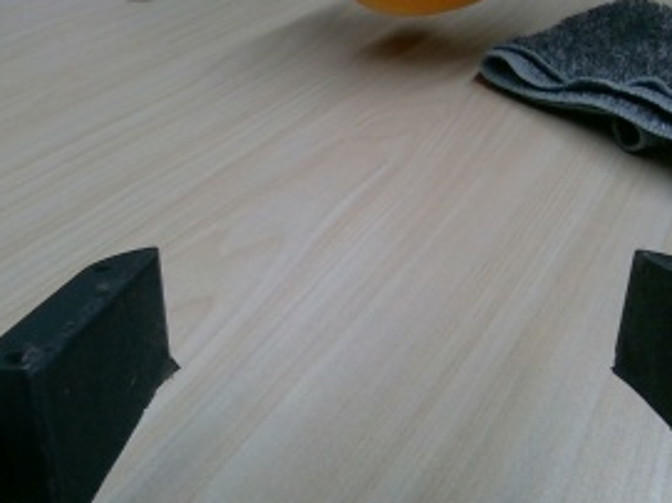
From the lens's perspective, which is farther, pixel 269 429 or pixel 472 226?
pixel 472 226

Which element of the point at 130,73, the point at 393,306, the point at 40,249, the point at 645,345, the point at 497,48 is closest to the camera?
the point at 645,345

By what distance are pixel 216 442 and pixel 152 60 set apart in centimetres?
26.7

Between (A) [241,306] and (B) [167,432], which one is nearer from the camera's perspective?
(B) [167,432]

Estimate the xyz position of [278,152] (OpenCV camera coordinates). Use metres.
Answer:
(-0.028, -0.050, 0.268)

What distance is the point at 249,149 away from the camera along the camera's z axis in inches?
10.62

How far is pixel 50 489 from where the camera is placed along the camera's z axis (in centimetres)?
6.5

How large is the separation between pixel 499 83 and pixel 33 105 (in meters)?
0.27

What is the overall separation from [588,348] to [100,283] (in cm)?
16.2

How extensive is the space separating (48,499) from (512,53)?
1.001ft

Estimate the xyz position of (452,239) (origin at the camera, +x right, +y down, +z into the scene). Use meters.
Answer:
(0.048, -0.005, 0.223)

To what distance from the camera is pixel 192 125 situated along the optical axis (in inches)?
11.33

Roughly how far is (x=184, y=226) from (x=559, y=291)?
153 millimetres

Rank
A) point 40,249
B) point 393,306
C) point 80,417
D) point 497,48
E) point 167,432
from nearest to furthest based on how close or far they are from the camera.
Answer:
point 80,417 → point 167,432 → point 393,306 → point 40,249 → point 497,48

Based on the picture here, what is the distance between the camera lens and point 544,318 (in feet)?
0.63

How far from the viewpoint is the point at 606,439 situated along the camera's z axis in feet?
0.53

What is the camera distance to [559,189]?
0.804 feet

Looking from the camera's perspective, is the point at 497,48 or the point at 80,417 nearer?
the point at 80,417

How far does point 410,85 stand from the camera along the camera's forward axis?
31.7cm

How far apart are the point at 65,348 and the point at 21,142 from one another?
10.11 inches

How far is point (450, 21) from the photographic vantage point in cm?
38.4

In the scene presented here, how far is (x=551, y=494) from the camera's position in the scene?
0.15 metres

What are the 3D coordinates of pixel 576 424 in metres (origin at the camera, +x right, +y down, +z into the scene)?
(0.074, 0.053, 0.164)
